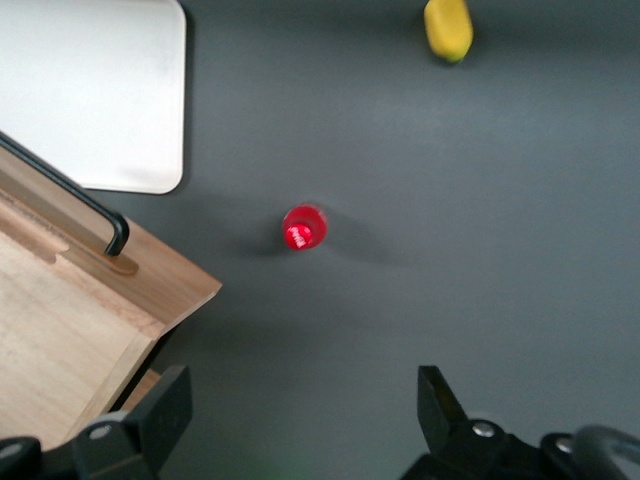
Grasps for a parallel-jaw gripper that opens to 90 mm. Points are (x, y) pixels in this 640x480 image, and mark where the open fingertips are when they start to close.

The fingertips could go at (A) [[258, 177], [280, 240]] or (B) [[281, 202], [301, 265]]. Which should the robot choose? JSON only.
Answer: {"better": "B", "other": "finger_hits_object"}

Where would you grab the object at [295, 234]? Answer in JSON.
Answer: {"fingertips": [[298, 204], [308, 259]]}

